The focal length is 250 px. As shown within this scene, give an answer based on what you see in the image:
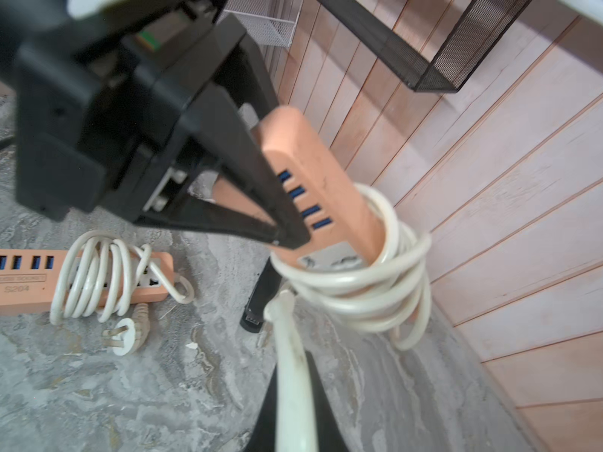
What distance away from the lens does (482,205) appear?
15.56 inches

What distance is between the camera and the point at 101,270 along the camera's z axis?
0.25 meters

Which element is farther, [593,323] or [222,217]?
[593,323]

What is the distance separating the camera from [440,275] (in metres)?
0.47

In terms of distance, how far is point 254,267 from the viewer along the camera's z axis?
1.250 feet

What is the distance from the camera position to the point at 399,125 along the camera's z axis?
463mm

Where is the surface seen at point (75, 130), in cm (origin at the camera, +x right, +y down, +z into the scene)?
(-5.9, -2.3, 6.5)

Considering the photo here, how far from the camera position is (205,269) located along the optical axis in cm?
35.5

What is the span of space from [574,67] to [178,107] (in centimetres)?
43.4

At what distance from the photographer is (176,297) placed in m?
0.29

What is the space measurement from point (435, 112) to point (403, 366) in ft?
1.22

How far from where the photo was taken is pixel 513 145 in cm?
35.1

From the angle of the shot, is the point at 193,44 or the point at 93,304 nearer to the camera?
the point at 193,44

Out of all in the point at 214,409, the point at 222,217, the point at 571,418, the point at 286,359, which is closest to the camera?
the point at 286,359

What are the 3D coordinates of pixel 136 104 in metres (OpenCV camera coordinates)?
(-0.050, -0.034, 0.074)

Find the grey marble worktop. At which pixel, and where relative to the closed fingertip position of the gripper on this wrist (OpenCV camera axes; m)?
[66, 391], offset (-0.230, 0.103, 0.150)

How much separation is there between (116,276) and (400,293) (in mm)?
272

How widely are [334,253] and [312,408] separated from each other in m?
0.07
